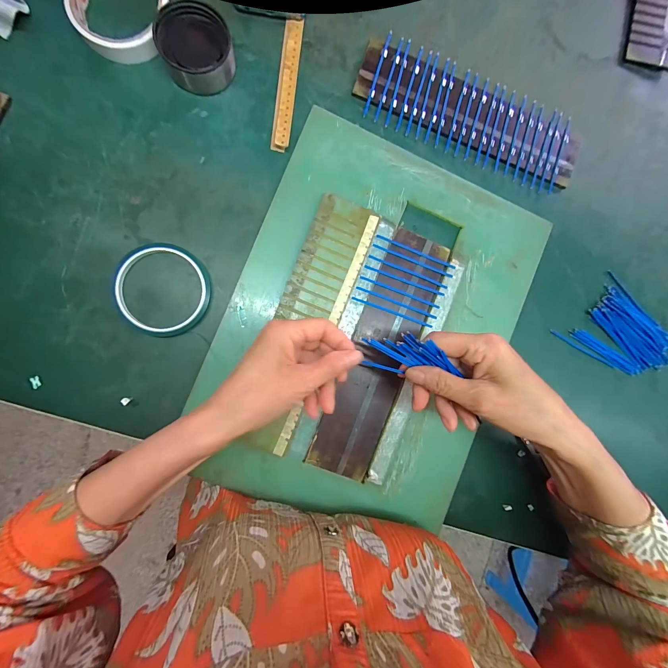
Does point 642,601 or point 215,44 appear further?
point 215,44

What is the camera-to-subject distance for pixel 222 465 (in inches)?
11.72

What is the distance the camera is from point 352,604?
0.203 metres

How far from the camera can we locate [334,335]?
25.2 centimetres

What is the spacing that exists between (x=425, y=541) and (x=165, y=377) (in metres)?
0.284

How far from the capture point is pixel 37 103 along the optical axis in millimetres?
283

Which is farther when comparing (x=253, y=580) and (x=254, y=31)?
(x=254, y=31)

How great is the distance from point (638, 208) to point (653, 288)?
0.326 feet

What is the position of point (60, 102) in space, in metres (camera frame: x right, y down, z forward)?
(-0.260, -0.220, 0.286)

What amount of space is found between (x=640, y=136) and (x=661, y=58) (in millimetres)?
87

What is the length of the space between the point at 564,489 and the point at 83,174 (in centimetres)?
53.7

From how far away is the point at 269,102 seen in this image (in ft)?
1.022

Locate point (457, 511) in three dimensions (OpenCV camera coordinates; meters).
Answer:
(0.138, 0.199, 0.336)

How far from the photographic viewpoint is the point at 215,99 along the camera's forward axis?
30.5 cm

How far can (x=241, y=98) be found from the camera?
30.8 cm

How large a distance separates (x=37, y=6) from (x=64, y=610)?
1.683 ft

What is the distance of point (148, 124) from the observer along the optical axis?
298mm

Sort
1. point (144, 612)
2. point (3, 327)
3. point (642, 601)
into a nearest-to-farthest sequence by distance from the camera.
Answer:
point (144, 612) → point (642, 601) → point (3, 327)

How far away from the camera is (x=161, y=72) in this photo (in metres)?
0.295

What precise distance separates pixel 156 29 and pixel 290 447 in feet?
1.342

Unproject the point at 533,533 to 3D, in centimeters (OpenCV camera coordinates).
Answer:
(22.4, 22.4, 33.7)

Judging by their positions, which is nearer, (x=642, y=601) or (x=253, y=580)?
(x=253, y=580)

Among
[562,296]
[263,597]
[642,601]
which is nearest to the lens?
[263,597]
